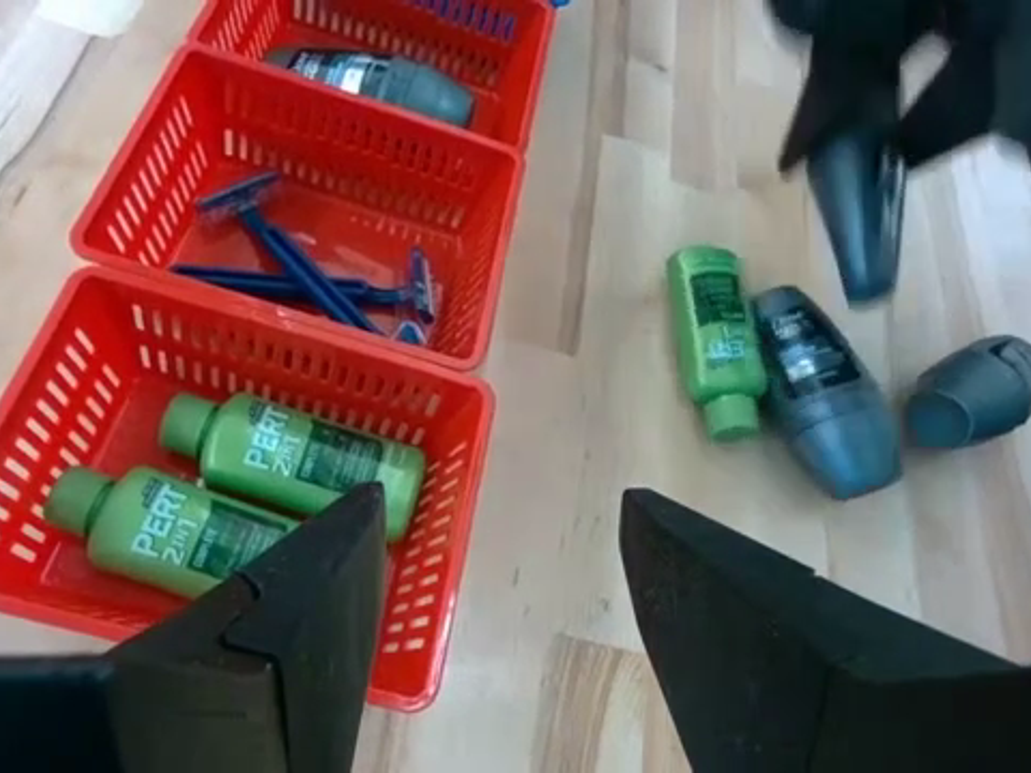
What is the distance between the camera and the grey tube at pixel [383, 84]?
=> 316 mm
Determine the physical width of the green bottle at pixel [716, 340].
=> 36 mm
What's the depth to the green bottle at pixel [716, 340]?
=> 331 mm
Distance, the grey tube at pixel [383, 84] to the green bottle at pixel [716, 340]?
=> 196 mm
